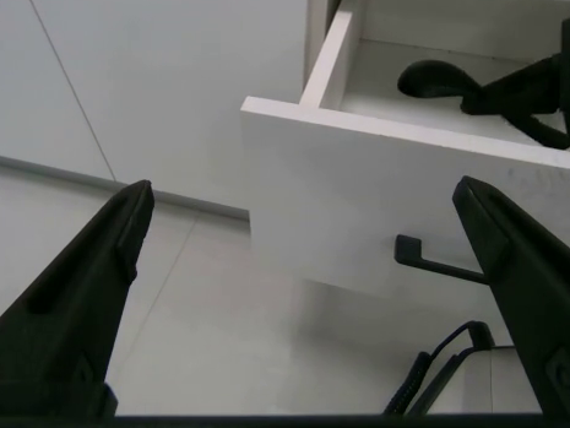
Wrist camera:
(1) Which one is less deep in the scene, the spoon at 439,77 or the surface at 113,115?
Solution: spoon at 439,77
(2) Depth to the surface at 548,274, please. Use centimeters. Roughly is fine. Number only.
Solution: 9
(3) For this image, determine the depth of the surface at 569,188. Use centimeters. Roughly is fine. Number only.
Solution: 26
